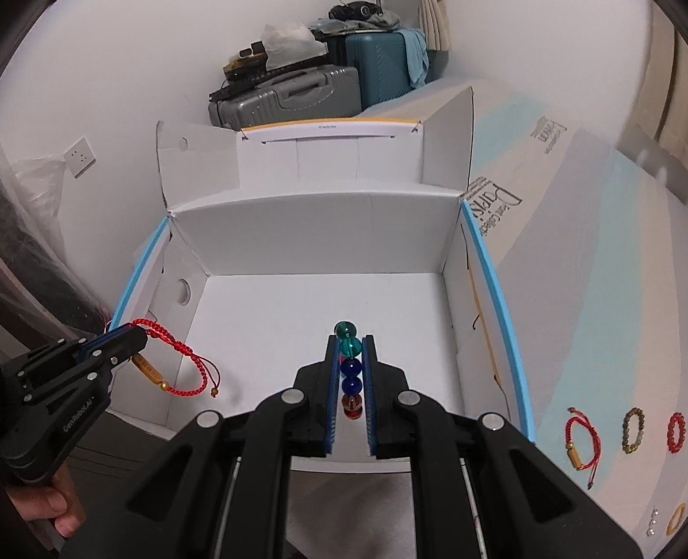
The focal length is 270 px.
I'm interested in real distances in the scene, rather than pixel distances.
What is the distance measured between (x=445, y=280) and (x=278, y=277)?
21.0 centimetres

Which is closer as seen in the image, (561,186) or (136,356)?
(136,356)

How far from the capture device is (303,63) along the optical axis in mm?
634

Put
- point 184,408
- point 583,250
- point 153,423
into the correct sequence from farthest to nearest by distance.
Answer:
1. point 583,250
2. point 184,408
3. point 153,423

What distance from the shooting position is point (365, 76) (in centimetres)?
71.2

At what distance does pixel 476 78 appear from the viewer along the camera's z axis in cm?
78.4

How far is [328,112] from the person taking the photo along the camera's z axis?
0.710 m

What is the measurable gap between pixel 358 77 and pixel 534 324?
846 millimetres

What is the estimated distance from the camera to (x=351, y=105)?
75.4 centimetres

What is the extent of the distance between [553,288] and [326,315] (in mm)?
313

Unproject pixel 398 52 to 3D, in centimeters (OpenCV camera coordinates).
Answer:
(18.3, -80.2, 70.0)

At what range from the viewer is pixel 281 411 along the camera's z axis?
0.068 m

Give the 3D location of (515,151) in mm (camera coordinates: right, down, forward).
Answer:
(429, -322, 532)

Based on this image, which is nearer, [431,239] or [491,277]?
[491,277]

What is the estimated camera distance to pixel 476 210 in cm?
40.4

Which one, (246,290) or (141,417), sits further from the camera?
(246,290)

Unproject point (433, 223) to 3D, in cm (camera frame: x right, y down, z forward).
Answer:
(9.3, -5.8, 27.1)

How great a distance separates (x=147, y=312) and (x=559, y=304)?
1.639 feet

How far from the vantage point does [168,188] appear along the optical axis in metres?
0.267

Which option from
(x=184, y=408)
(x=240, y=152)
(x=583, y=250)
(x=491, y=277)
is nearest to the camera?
(x=491, y=277)

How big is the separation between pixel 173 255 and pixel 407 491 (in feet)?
1.170

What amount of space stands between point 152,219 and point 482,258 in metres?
0.950

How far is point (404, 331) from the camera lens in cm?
28.8
